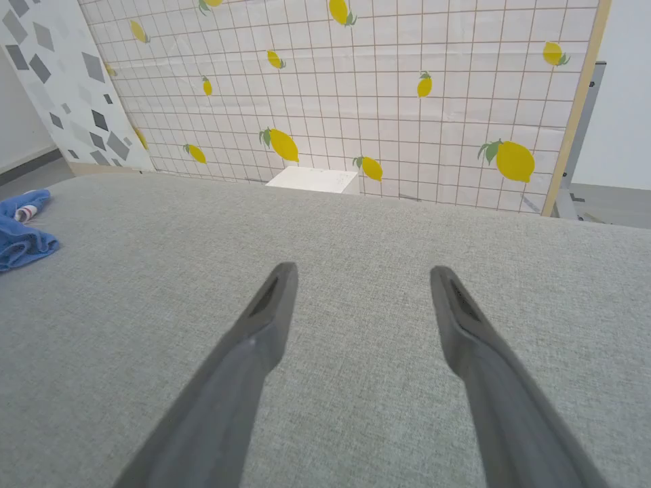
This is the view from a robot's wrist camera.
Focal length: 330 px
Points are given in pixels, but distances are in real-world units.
Quick check: how far is point (253, 54) from point (241, 242)? No need to be exact.
around 697 millimeters
Quick check: how far is point (129, 337) from point (361, 408)? No need to be exact.
around 150 millimeters
Quick check: how far is point (504, 275) from point (496, 442)? No need to be exact.
around 175 millimeters
How do point (253, 54) and point (64, 80) compare, which is closer to the camera?
point (253, 54)
So how far away from us is point (504, 275) in this picture? No need to be exact.
around 212 millimeters
How far does point (129, 337) lie from the point of view of this shot? No need to be exact.
around 213 millimeters
